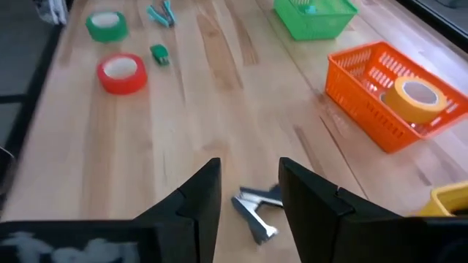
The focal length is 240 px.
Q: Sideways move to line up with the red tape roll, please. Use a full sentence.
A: To be in line with the red tape roll, the fingertips should slide 6.2 in left.
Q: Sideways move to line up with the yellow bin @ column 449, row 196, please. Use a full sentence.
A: To be in line with the yellow bin, the fingertips should slide 7.3 in right.
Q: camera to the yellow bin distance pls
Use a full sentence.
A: In camera coordinates, the yellow bin has a depth of 8.4 in.
